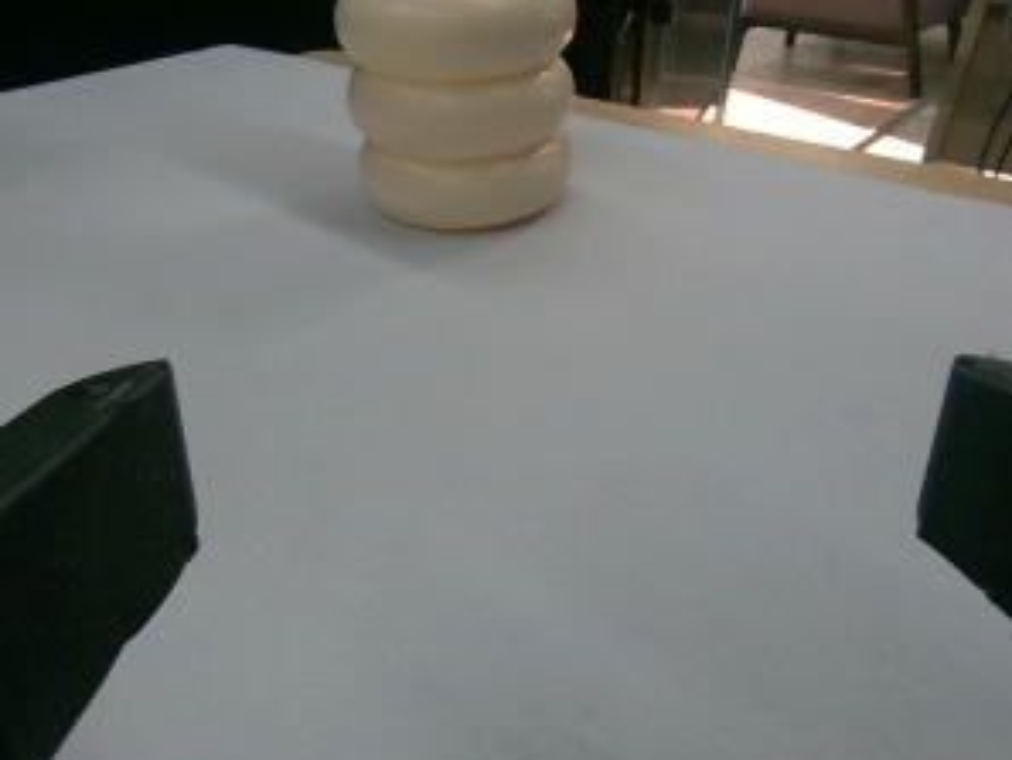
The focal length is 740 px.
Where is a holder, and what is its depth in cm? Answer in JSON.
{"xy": [465, 103], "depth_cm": 30.4}
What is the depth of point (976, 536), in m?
0.081
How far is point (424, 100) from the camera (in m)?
0.303
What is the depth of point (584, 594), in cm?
17.5
